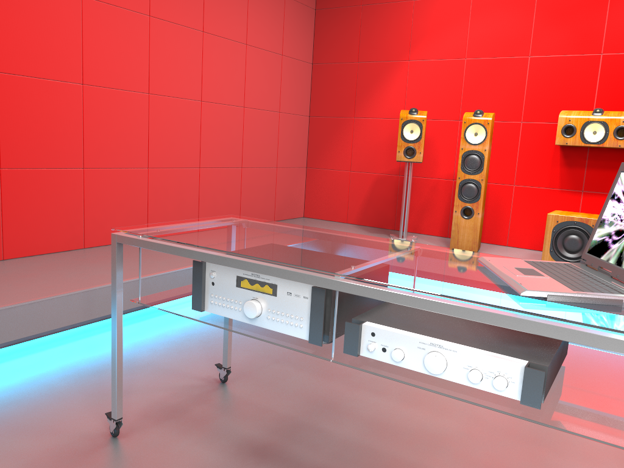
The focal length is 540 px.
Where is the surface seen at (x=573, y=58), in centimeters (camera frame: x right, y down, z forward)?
(195, -131, 403)

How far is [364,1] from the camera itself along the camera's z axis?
488cm

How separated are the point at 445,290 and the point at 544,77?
11.9ft

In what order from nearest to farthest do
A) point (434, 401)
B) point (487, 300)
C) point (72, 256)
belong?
point (487, 300)
point (434, 401)
point (72, 256)

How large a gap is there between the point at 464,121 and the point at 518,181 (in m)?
0.77

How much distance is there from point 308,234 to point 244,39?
10.3 ft

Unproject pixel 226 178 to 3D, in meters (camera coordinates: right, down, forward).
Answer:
(-0.70, -0.45, 4.41)

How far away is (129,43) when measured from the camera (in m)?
3.46

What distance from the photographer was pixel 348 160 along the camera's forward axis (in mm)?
5136

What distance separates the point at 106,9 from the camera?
329cm

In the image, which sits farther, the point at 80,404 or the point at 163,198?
the point at 163,198

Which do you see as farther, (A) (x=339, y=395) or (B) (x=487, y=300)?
(A) (x=339, y=395)

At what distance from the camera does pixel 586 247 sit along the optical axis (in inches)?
55.1

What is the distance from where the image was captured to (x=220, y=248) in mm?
1423

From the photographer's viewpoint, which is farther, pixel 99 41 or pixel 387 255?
pixel 99 41

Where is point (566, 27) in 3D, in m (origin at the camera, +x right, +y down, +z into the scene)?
(1.90, -1.54, 4.03)

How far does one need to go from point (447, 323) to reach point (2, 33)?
2758mm

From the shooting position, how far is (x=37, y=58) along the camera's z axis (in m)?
2.98

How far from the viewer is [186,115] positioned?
3959 mm

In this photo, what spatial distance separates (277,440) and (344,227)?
326 centimetres

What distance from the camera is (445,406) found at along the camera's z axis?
2108 millimetres

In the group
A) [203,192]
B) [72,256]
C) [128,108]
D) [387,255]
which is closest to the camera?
[387,255]

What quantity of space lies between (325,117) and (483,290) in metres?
4.27
